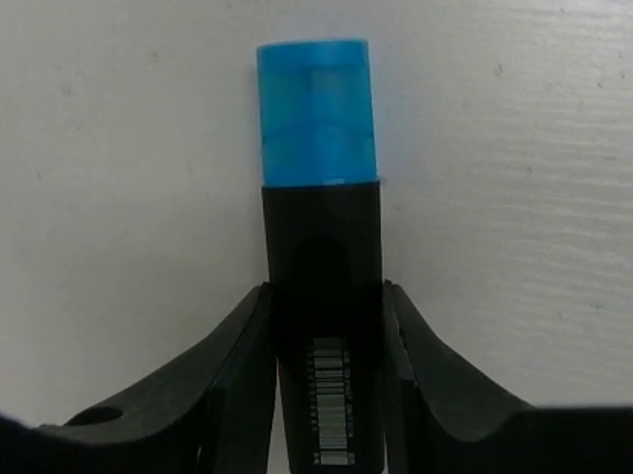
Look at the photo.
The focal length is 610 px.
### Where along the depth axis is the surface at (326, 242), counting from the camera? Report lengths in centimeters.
Somewhere near 13.4 cm.

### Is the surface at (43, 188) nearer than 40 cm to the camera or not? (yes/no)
yes

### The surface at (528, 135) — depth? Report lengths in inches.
I'd say 5.4 in.

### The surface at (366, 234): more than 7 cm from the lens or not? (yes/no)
yes

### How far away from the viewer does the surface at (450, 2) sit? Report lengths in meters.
That's 0.138 m.

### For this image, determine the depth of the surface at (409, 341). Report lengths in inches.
Roughly 4.1 in from the viewpoint.

